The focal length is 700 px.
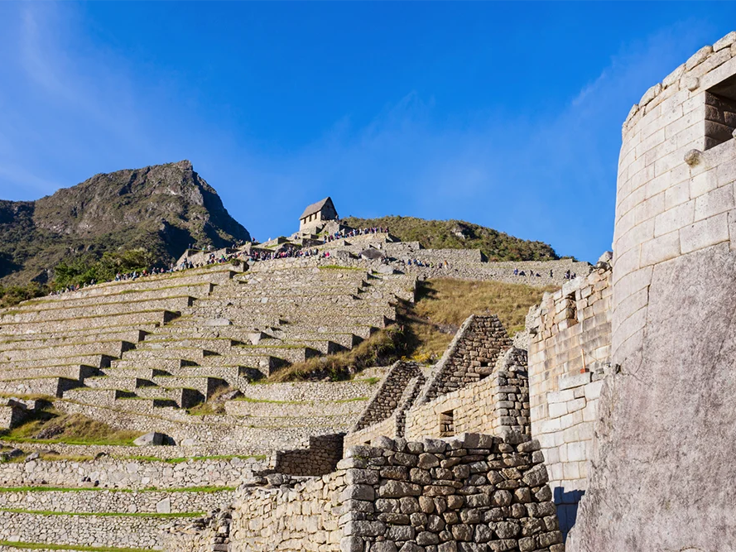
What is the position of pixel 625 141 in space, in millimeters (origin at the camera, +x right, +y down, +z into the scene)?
(2639, -1383, 7173)

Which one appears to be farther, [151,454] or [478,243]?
[478,243]

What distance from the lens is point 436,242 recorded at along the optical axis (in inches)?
2800

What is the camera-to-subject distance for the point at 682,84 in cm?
643

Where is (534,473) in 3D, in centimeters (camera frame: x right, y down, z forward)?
(135, 161, 567)

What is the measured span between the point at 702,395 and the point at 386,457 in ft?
7.66

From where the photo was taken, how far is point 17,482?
24148 millimetres

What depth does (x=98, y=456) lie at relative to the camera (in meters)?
24.6

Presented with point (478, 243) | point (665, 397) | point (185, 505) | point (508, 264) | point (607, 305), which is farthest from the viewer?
point (478, 243)

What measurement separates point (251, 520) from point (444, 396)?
460 cm

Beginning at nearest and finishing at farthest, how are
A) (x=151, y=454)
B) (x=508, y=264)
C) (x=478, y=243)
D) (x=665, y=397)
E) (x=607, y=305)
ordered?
(x=665, y=397) < (x=607, y=305) < (x=151, y=454) < (x=508, y=264) < (x=478, y=243)

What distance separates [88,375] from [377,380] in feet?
50.6

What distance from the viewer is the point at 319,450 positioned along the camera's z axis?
57.9 ft

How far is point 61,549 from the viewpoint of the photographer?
771 inches

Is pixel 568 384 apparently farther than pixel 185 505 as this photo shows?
No

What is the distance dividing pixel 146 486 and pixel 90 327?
74.3 feet

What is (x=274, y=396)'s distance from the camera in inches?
1141

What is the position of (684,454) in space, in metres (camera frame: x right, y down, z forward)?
(2.21, 1.25, 4.89)

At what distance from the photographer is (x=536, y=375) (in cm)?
880

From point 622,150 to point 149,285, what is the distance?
149ft

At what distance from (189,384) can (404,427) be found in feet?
62.4

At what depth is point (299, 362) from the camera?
32889 millimetres

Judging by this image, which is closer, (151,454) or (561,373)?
(561,373)
